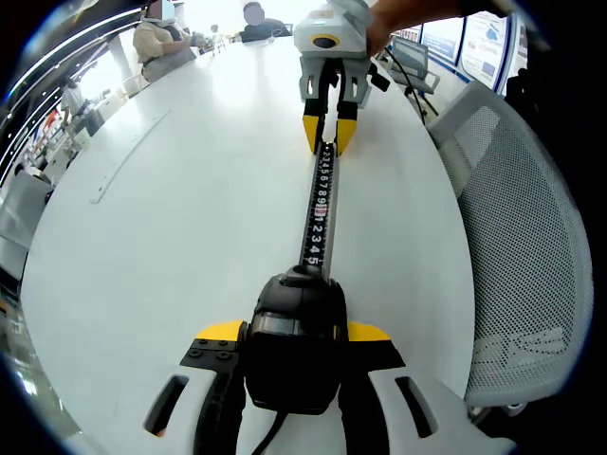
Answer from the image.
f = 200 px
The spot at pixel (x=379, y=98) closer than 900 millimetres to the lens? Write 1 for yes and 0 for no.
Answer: 1
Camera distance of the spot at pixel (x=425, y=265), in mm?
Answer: Close to 178 millimetres.
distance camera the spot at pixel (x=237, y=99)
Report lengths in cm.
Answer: It's 35.2 centimetres away.
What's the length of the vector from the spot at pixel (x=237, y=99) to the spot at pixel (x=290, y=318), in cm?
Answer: Approximately 44.5 centimetres.
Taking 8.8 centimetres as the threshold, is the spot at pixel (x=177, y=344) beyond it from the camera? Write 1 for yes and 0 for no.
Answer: 1
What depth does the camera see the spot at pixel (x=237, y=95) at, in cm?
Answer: Looks like 36.4 centimetres.
